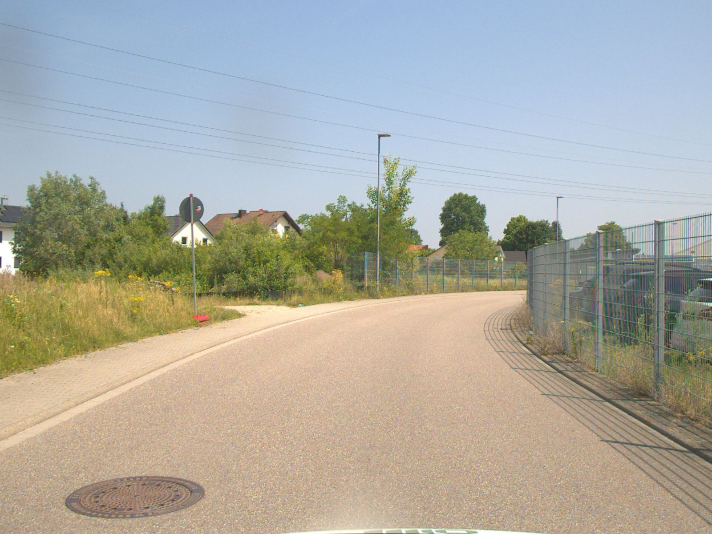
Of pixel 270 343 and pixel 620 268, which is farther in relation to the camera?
pixel 270 343

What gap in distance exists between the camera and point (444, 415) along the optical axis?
744 cm

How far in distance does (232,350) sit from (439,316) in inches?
439

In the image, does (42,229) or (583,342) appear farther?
(42,229)

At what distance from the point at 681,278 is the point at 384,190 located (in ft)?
105

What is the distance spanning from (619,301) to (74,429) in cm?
728

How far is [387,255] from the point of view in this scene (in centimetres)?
3679

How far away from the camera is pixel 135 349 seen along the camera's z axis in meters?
11.8

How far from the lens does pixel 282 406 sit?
7689mm

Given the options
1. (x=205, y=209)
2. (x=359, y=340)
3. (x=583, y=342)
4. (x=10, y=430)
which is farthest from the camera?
(x=205, y=209)

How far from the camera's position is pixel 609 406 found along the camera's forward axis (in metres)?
8.18

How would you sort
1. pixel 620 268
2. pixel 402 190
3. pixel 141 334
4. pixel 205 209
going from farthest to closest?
pixel 402 190 → pixel 205 209 → pixel 141 334 → pixel 620 268

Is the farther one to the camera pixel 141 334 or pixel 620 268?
pixel 141 334

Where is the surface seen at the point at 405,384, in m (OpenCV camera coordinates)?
(0.64, 1.46, 9.37)

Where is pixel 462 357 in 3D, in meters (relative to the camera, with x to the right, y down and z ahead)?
(1.86, 1.50, 12.51)

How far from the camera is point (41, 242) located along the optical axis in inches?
2189

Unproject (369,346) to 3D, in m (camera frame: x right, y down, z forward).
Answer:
(0.25, 1.46, 13.89)

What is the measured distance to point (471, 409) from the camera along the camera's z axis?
7821 mm

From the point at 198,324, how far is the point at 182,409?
942 cm

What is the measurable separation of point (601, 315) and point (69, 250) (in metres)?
50.1

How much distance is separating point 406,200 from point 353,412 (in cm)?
3272

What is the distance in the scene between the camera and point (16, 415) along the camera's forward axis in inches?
265

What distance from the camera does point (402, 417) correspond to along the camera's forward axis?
727 centimetres
